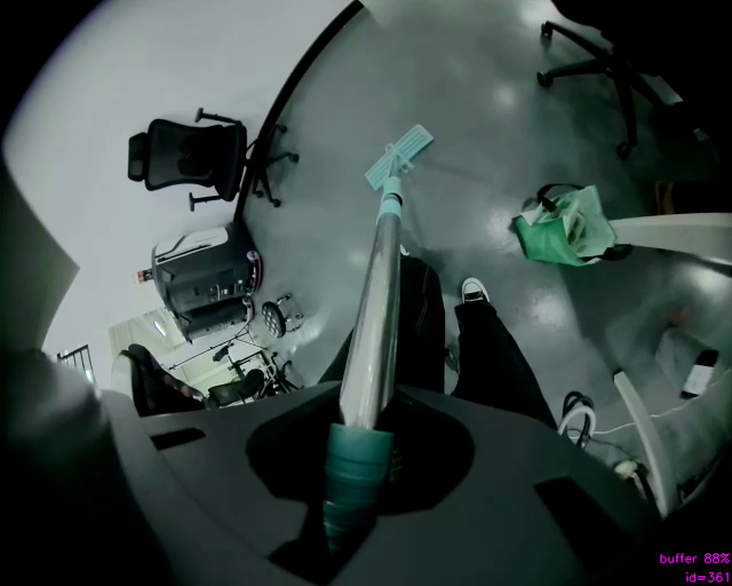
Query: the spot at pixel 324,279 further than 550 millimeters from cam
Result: Yes.
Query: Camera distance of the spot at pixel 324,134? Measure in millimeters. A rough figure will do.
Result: Approx. 852 millimeters.
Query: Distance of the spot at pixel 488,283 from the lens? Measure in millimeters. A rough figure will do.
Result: Approx. 626 millimeters.
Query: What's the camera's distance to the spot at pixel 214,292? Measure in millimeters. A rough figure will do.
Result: Approx. 1420 millimeters.
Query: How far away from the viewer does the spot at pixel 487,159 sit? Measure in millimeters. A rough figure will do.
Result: Approx. 488 millimeters.
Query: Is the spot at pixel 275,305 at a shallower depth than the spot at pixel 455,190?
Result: No.
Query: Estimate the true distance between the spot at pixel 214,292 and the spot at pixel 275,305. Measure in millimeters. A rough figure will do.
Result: Approx. 765 millimeters.
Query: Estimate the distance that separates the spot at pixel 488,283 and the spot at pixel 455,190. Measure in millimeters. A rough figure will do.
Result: Approx. 406 millimeters.
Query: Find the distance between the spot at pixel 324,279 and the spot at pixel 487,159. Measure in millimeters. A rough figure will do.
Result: Approx. 1116 millimeters.
